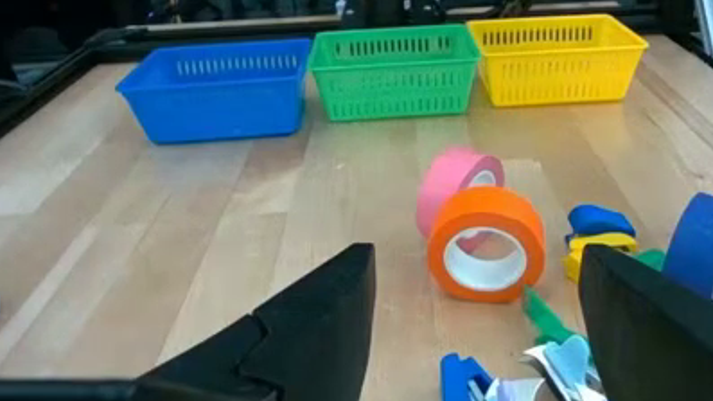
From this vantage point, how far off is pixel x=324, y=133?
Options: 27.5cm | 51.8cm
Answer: 51.8cm
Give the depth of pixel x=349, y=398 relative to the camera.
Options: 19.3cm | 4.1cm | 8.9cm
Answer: 8.9cm
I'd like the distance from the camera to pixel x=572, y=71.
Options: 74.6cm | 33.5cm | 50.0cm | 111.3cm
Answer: 50.0cm
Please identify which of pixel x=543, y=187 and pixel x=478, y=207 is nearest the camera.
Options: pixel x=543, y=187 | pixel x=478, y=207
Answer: pixel x=478, y=207
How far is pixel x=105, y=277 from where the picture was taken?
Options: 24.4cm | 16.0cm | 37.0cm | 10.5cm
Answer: 37.0cm
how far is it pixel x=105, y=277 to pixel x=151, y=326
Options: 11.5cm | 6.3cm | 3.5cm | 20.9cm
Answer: 6.3cm
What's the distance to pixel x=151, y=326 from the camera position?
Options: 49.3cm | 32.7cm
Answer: 32.7cm
